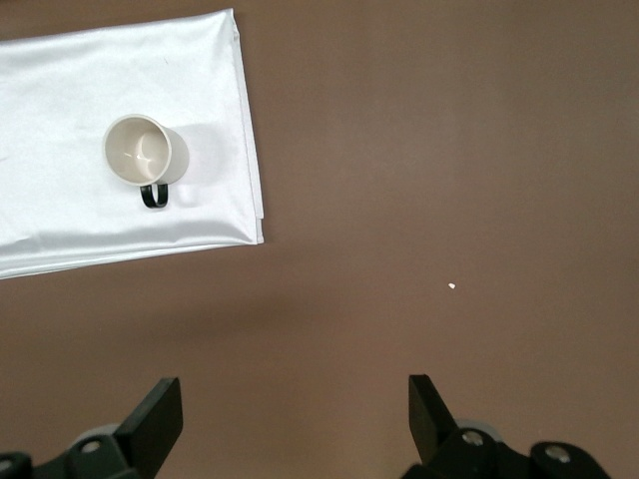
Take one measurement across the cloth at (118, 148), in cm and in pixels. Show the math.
Actual span ≈ 35.4 cm
Edge pixels: (102, 28), (134, 258)
Span in pixels = √((134 − 102)² + (258 − 28)²) = 232 px
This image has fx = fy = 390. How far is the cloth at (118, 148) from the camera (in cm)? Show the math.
Depth = focal length × actual span / span in pixels = 390 × 35.4 / 232 = 59.5 cm
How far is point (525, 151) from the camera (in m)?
0.595
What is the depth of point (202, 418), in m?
0.649
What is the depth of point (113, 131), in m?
0.527
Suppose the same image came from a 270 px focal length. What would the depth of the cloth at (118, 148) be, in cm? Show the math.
Depth = focal length × actual span / span in pixels = 270 × 35.4 / 232 = 41.2 cm
